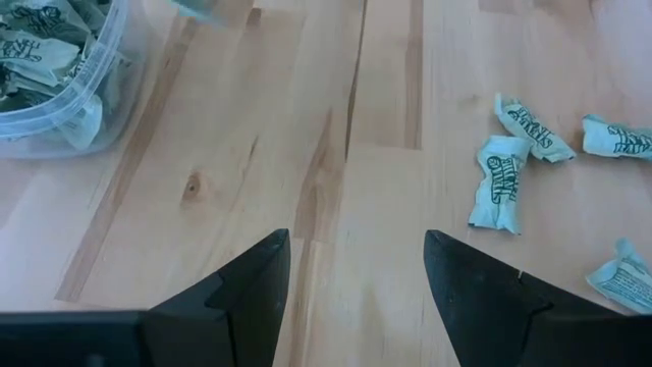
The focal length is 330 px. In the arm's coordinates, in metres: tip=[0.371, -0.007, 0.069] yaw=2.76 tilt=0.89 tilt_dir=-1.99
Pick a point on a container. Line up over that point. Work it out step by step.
Container: pixel (118, 32)
Going straight down, the gripper lands at: (345, 288)
Offset right in the image ≈ -0.127 m
Offset up in the image ≈ 0.128 m
Image right, in the arm's axes = (cos(yaw), sin(yaw)) = (cos(2.76), sin(2.76)) = (-0.928, 0.372)
Image up, in the arm's axes = (-sin(yaw), cos(yaw)) = (-0.372, -0.928)
Move = offset right × image right + offset up × image up = -0.127 × (-0.928, 0.372) + 0.128 × (-0.372, -0.928) = (0.070, -0.166) m
Target = tip + move = (0.371, -0.007) + (0.070, -0.166) = (0.441, -0.173) m
Length of the move = √(0.070² + (-0.166)²) = 0.180 m
Lined up before moving (within 0.02 m)? 0.180 ≥ 0.02, so no
